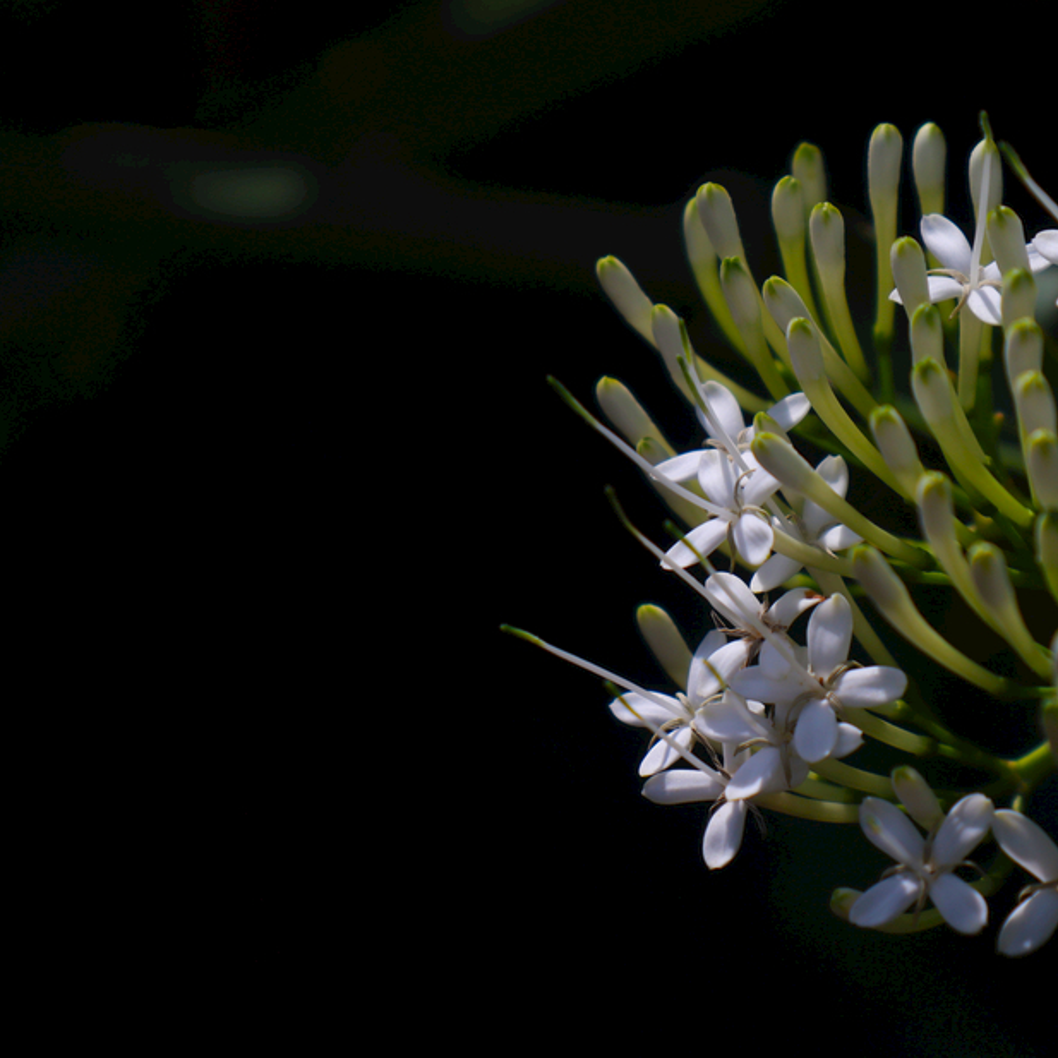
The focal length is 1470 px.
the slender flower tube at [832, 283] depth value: 4.7 inches
